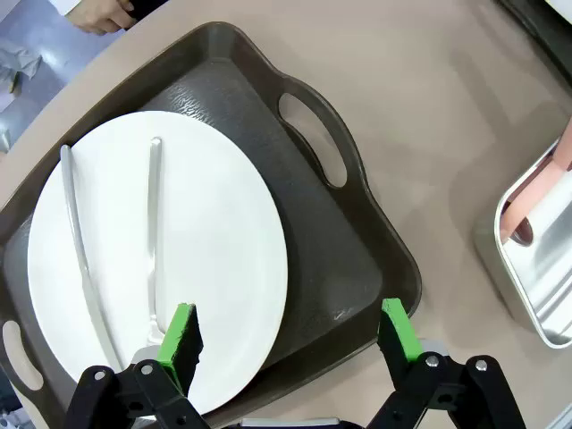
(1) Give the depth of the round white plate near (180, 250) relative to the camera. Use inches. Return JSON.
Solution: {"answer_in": 9}
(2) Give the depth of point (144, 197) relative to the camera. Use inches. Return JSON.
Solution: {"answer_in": 10}
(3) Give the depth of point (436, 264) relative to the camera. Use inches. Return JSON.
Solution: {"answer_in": 9}
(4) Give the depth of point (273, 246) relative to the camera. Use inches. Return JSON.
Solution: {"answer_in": 9}
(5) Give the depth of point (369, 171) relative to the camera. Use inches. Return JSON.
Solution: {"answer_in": 10}
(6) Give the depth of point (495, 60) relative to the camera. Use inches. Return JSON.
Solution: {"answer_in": 9}
